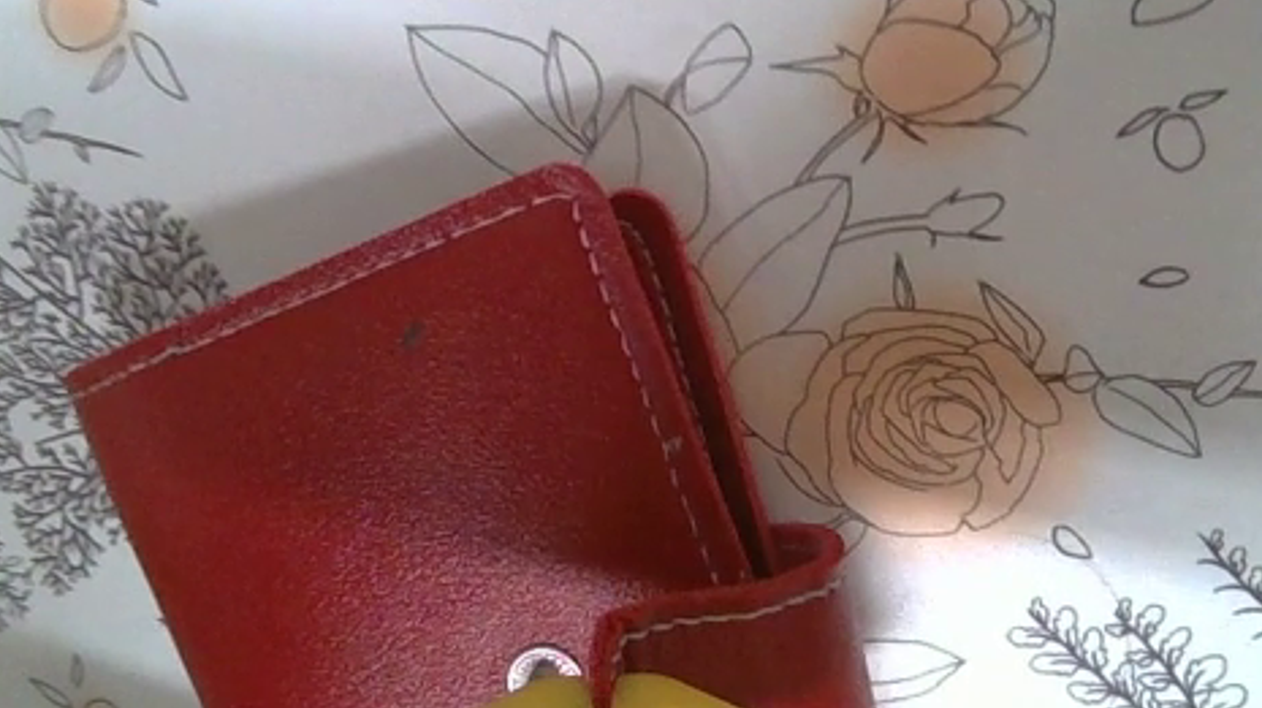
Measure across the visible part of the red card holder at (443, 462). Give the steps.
Actual size: about 6.8 cm
Opposite edges: (192, 676), (738, 442)
Size in pixels = sqrt((738 - 192)^2 + (676 - 442)^2) = 594 px
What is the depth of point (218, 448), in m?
0.112
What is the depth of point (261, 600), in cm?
11.5
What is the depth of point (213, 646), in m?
0.119
